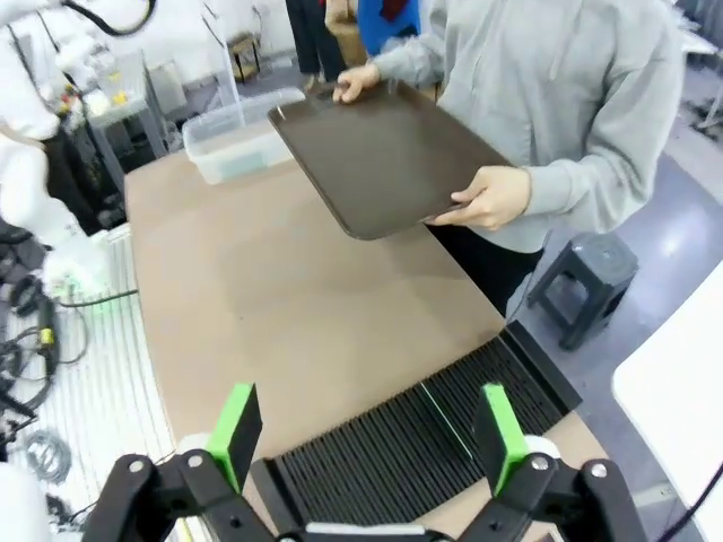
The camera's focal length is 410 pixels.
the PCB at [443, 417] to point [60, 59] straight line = 200.0 cm
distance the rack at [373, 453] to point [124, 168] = 233.5 cm
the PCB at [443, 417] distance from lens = 58.1 cm
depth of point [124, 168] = 211.7 cm
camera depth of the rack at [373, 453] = 55.2 cm
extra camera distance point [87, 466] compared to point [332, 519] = 17.0 cm
